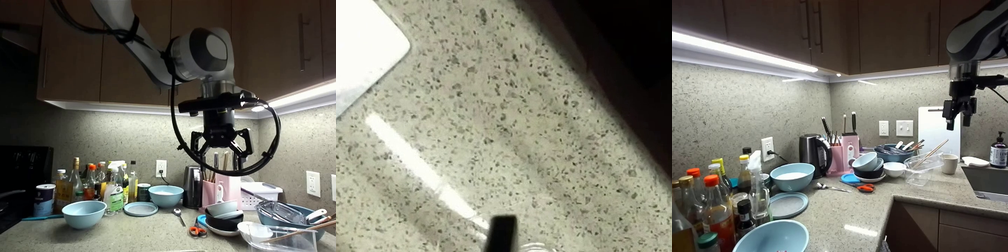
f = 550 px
Question: What's the distance to point [568, 229] from the camera position (inches)?
Answer: 20.0 inches

Question: What's the distance to point [517, 193] from the camera position (inches)?
Answer: 19.8 inches

Question: What's the distance to point [502, 72] from the camera position (inches)?
Answer: 18.5 inches

